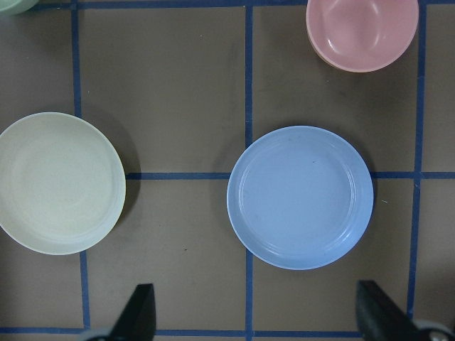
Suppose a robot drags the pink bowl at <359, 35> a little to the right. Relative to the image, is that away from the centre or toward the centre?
Away from the centre.
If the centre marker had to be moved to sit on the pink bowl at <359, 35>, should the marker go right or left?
Right.
